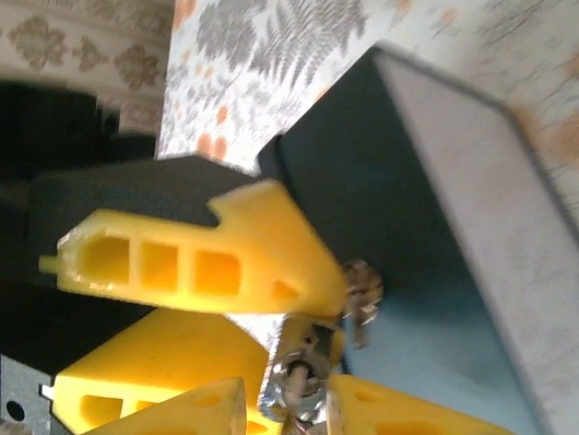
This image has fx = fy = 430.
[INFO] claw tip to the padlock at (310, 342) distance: 0.5 inches.
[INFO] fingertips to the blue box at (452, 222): Right 2.1 inches, up 0.8 inches, forward 2.0 inches.
